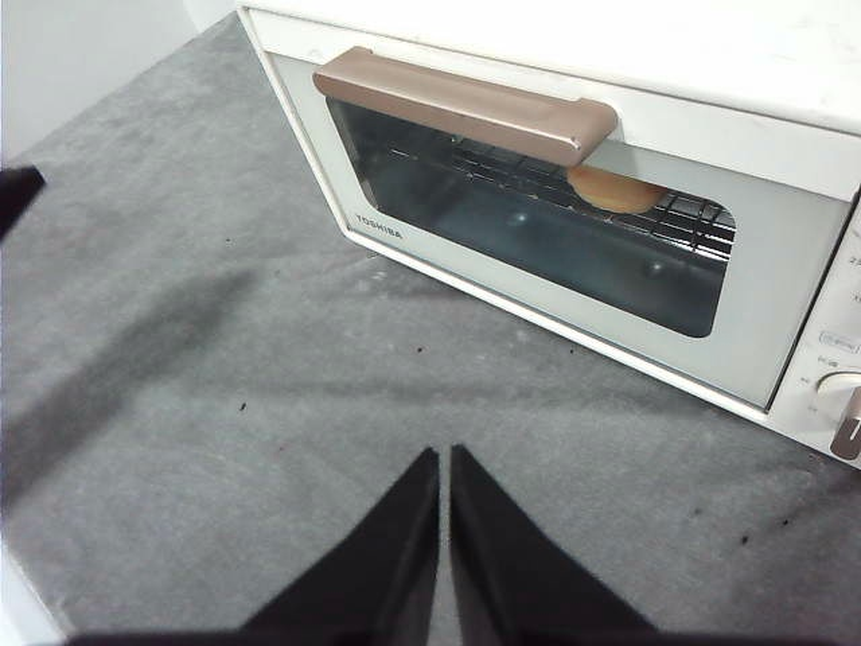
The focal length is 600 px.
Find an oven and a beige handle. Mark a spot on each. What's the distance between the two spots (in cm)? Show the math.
Oven: pixel (682, 181), depth: about 22.5 cm
Beige handle: pixel (557, 131), depth: about 21.1 cm
Difference across the image: about 5.1 cm
Depth difference = 22.5 - 21.1 = 1.4 cm
Total distance = sqrt(difference across the image^2 + depth difference^2) = sqrt(5.1^2 + 1.4^2) = 5.3 cm
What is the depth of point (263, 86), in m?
0.65
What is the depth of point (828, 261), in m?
0.21
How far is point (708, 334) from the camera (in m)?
0.28
